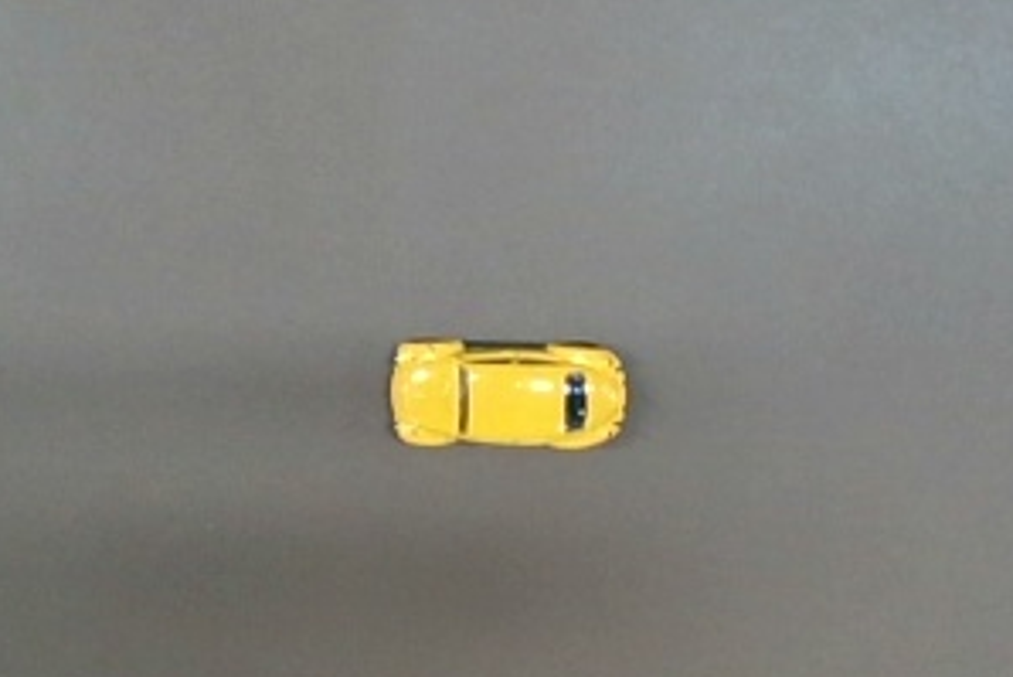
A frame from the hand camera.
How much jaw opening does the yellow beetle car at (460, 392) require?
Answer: 43 mm
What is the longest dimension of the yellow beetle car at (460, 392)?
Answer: 102 mm
